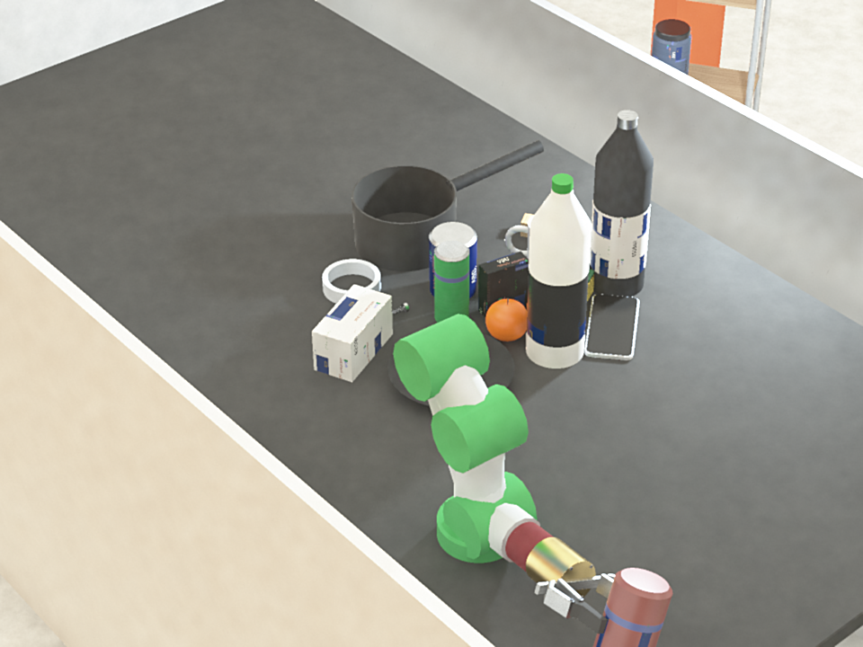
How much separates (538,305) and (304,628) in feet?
1.977

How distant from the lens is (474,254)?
9.367 feet

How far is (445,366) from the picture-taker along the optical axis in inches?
92.07

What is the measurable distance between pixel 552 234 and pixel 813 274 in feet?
2.027

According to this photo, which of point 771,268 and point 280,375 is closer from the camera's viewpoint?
point 280,375

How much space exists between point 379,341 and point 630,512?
503 mm

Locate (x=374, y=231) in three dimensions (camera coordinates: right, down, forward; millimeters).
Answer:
(-91, -147, 2928)

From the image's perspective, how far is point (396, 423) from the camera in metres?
2.668

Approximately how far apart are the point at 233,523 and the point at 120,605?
1.958 ft

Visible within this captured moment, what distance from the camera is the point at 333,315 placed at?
9.017ft

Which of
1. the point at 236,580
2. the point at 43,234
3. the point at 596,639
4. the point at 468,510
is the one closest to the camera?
the point at 596,639

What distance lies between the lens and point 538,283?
8.800ft

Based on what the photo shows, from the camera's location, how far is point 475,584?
2415mm

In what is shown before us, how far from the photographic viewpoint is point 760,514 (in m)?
2.515

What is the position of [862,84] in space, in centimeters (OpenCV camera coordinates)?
(114.0, -63.3, 486.4)

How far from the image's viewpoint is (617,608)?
2197 mm

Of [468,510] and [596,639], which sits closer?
[596,639]
